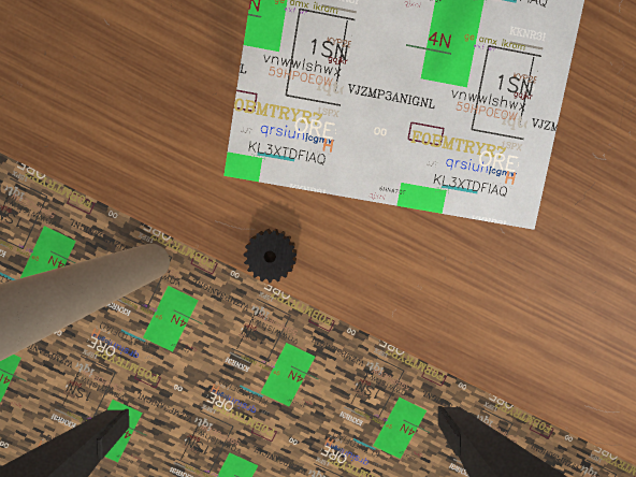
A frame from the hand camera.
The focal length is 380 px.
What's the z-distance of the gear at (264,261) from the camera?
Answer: Approx. 23.2cm
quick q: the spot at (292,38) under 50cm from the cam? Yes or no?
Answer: Yes
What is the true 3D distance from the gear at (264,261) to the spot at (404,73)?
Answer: Approx. 15.0cm
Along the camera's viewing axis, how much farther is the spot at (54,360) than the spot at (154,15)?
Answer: Approx. 72.7cm
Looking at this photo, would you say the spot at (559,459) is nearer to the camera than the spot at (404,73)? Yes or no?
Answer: No
